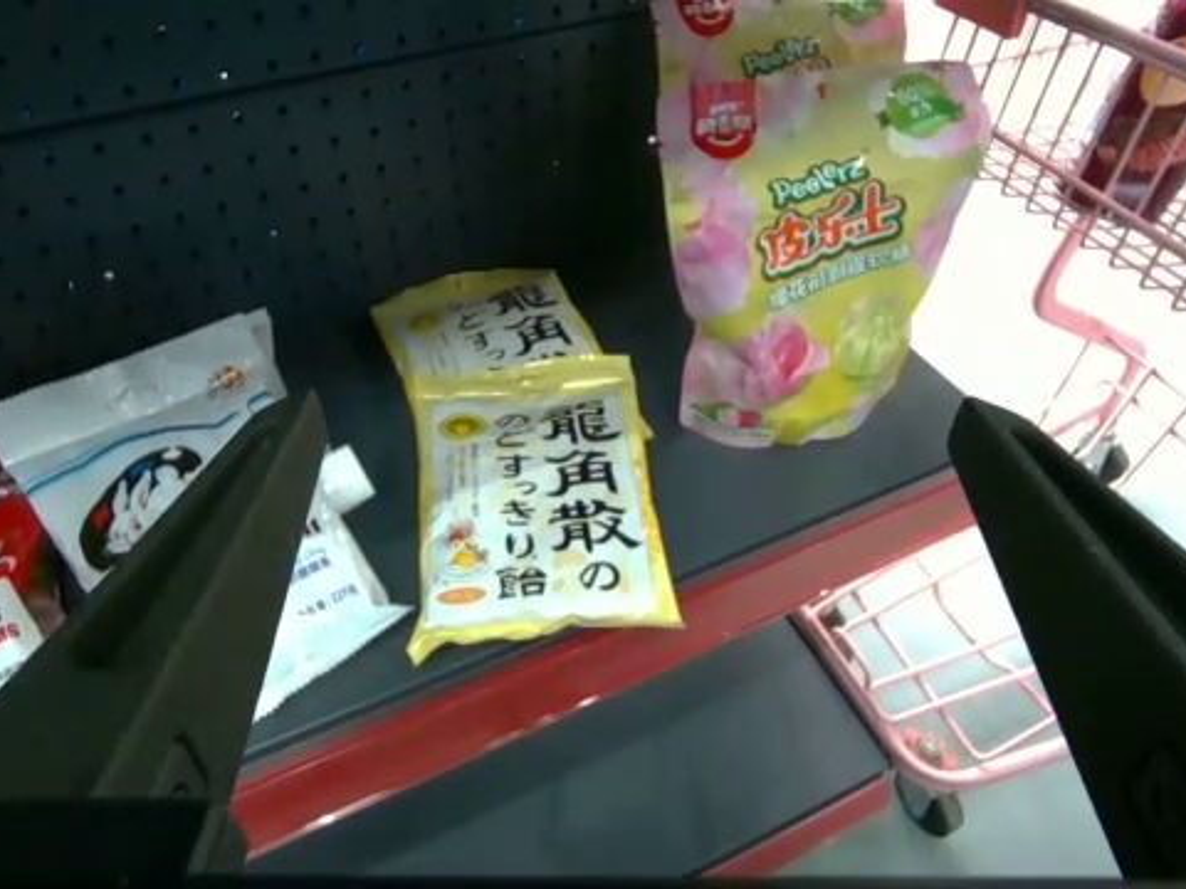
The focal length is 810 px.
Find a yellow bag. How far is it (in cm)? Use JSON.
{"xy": [542, 556], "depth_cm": 40.7}
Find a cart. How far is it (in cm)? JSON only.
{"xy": [915, 638], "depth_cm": 96.1}
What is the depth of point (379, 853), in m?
0.71
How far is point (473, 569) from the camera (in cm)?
40.2
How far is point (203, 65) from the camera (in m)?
0.43
